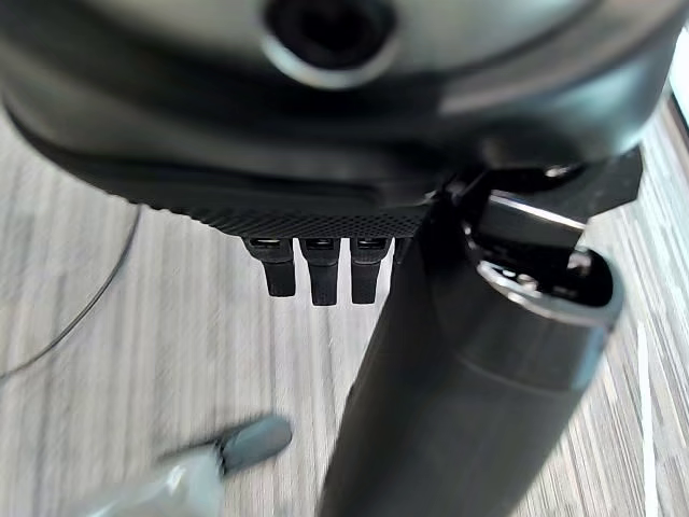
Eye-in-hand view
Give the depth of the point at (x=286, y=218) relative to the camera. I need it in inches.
The camera is 3.3 inches from the point at (x=286, y=218).
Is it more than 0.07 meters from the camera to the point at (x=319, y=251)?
yes
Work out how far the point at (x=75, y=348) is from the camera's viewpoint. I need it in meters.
The camera is 0.569 meters from the point at (x=75, y=348).
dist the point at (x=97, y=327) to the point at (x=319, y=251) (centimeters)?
About 64.6 centimeters.
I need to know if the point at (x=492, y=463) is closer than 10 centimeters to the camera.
yes
